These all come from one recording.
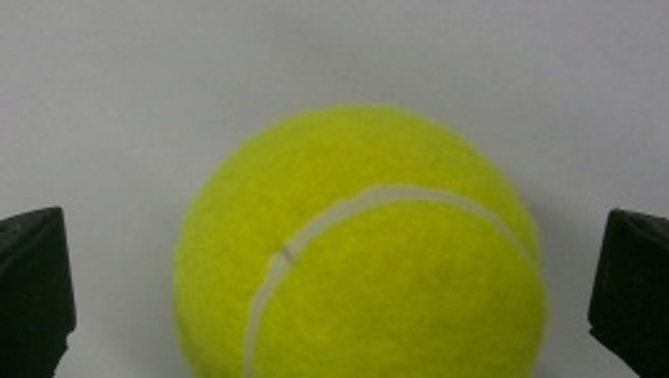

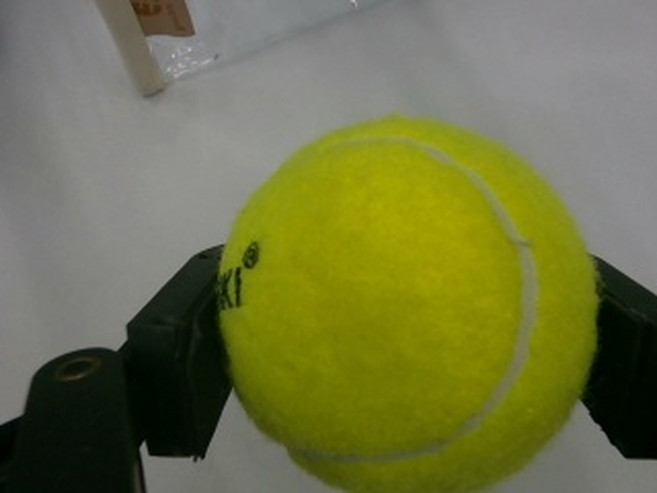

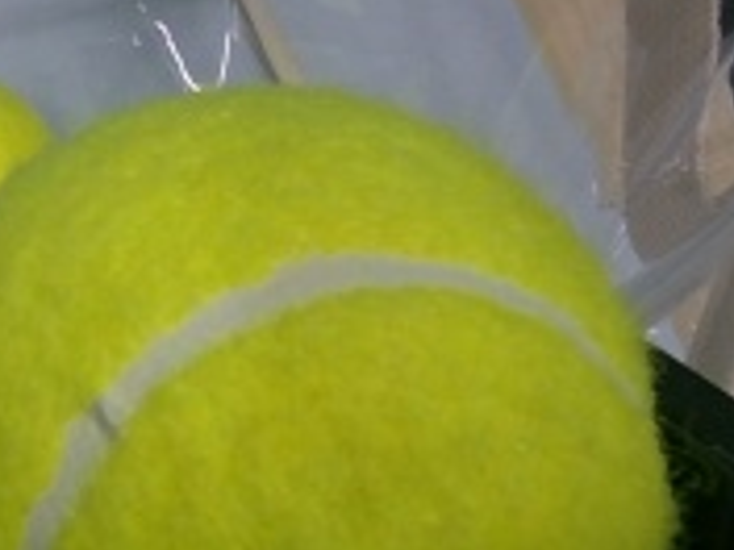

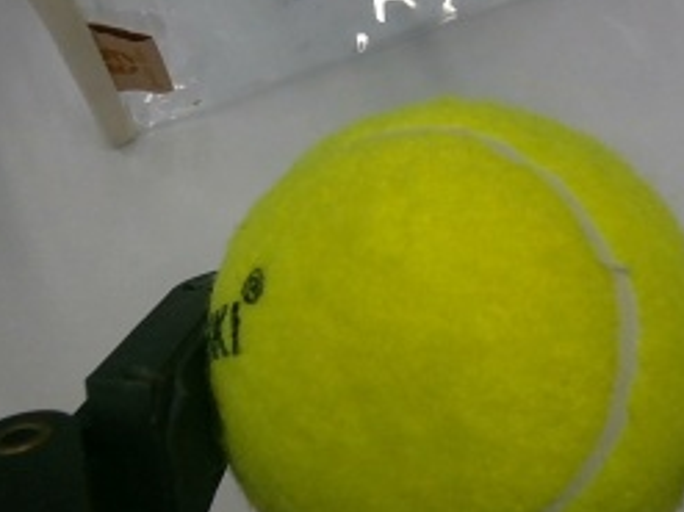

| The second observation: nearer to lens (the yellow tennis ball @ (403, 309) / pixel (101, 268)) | yellow tennis ball @ (403, 309) |
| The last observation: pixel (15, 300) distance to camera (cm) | 21.7 |
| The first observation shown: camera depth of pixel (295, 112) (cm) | 15.5 |
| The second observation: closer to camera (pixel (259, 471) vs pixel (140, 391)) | pixel (140, 391) |
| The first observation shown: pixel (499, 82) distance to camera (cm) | 15.9 |
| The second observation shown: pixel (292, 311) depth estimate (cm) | 6.4 |
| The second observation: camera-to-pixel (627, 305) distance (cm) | 7.1 |
